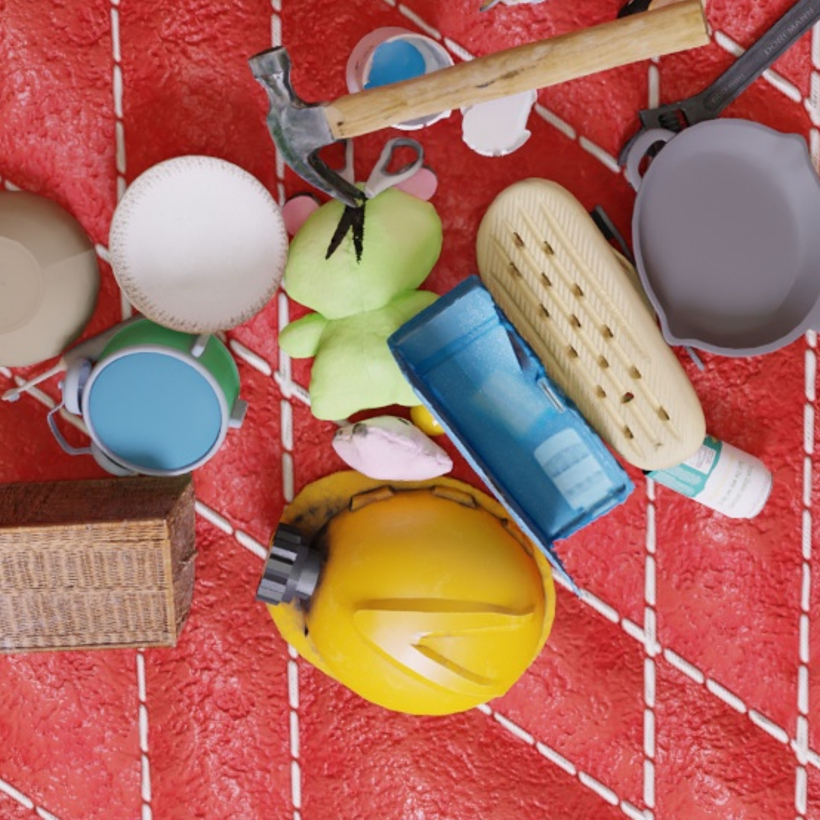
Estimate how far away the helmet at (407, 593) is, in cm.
112.0
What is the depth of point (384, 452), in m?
1.10
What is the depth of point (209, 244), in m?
1.08
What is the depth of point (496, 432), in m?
0.99
